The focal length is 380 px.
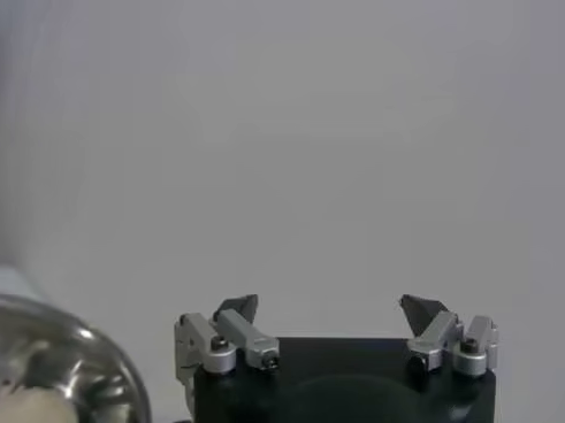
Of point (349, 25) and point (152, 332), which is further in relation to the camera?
point (152, 332)

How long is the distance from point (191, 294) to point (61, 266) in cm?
33.0

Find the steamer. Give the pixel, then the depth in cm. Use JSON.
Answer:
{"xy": [23, 369], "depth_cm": 36.8}

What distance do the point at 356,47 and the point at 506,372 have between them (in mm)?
395

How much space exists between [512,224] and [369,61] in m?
0.247

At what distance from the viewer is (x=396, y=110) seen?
428mm

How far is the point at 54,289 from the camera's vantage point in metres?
0.746

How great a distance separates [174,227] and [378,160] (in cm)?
32.8

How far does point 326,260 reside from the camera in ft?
1.486

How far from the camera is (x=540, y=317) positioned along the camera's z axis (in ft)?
1.102

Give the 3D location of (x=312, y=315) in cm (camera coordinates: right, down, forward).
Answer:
(3.7, 12.5, 45.7)

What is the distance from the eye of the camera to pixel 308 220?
1.542 ft

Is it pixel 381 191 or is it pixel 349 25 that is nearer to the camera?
pixel 381 191

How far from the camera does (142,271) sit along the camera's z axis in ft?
2.051

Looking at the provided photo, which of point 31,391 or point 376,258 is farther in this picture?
point 376,258

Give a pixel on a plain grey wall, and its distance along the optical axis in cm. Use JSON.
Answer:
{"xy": [344, 138], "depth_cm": 45.6}

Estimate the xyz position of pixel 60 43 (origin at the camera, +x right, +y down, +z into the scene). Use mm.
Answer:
(-444, -338, 804)

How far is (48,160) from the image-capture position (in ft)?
2.585

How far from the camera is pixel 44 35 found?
0.838 metres
